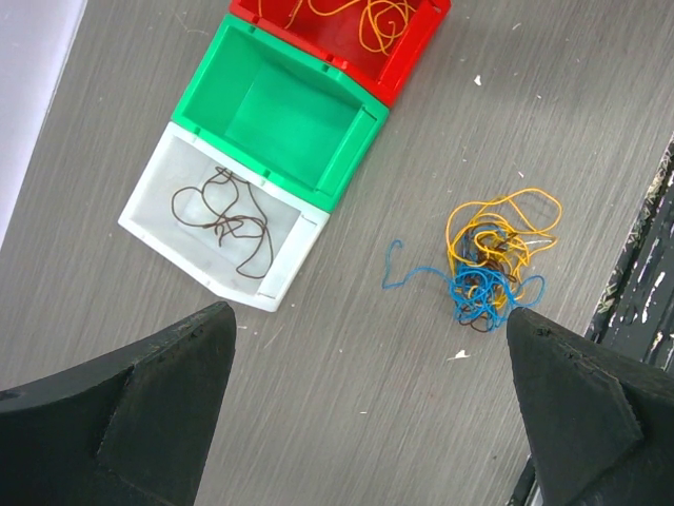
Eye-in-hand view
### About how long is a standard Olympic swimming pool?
50 metres

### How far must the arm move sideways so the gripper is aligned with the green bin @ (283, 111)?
left 10.2 cm

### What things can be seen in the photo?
Red, green and white bins, yellow, blue and brown cords, and dark gripper fingers

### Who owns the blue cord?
Can't tell from the photo

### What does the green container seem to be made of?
Plastic

